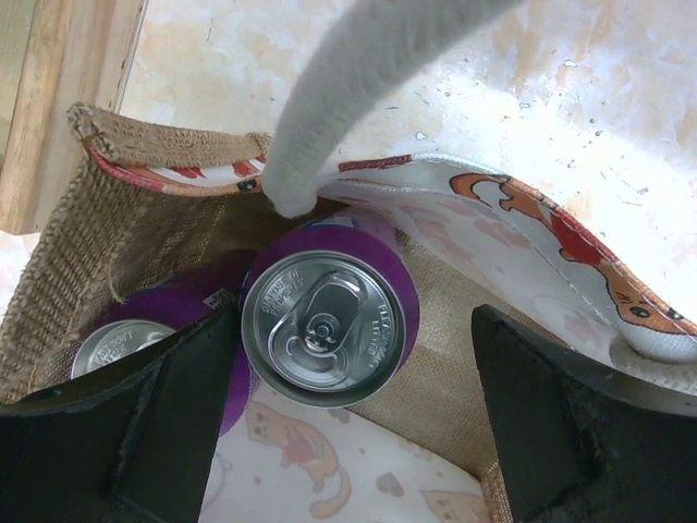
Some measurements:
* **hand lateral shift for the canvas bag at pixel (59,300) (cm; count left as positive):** +8.5
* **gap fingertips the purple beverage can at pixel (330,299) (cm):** 2.1
